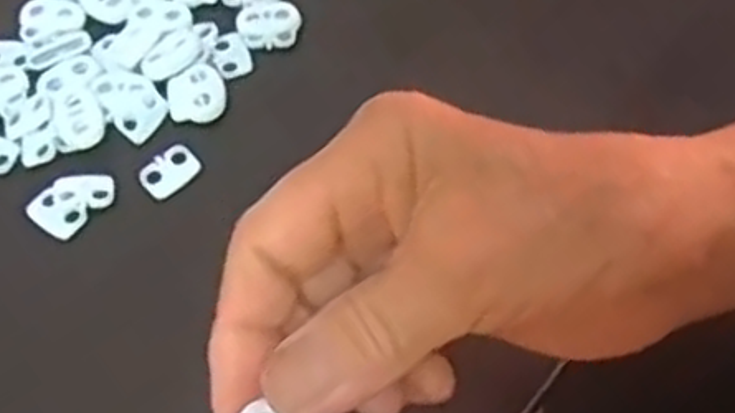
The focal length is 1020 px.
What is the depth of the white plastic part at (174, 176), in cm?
33.7
